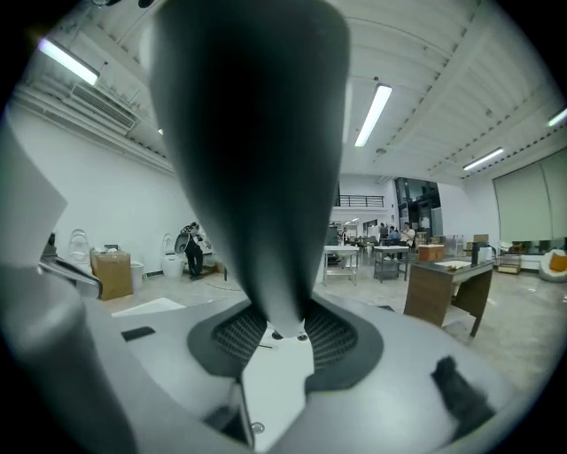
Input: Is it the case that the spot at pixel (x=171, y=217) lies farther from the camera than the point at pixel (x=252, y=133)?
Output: yes
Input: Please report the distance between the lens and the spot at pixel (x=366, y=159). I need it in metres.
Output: roughly 2.90m
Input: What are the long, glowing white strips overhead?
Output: Ceiling lights
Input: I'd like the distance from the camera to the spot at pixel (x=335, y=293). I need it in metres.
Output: roughly 2.29m
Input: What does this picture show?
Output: It shows a wide fisheye view of a large white-walled workshop or office space, with grey and black robot parts filling the foreground.
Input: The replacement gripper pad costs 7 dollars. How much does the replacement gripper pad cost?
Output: It costs 7 dollars.
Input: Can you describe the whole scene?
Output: A fisheye camera looks out over smooth grey equipment, with a large dark tapered shape hanging down in the middle. Beyond it is a bright room with white walls, long ceiling lights, tables and boxes. A person in dark clothing stands on the left, and more people are in the background.
